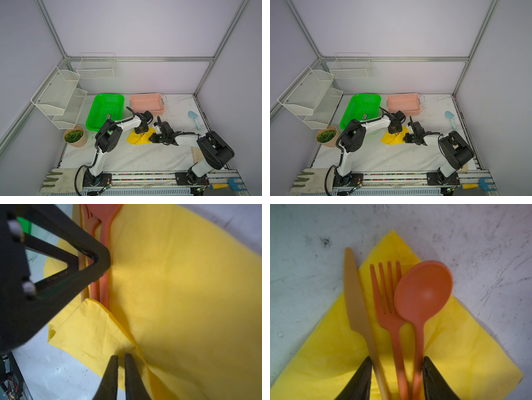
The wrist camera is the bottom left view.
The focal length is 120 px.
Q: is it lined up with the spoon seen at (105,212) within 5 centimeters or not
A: no
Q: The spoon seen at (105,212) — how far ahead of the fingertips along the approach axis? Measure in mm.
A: About 55 millimeters, forward only.
